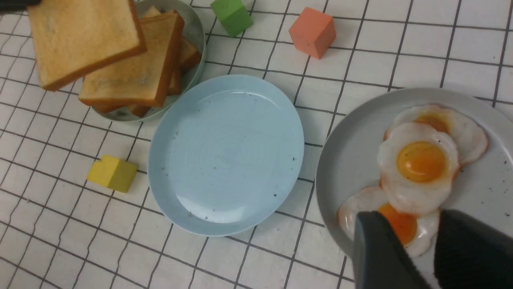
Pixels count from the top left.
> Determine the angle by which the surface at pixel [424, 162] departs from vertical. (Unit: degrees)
85 deg.
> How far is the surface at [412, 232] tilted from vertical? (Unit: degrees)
70 deg.
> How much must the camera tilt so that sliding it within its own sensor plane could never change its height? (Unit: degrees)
29 deg.
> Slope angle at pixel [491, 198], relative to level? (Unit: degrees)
1 deg.
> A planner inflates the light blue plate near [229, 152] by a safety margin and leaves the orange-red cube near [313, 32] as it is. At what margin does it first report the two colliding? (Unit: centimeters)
5 cm.
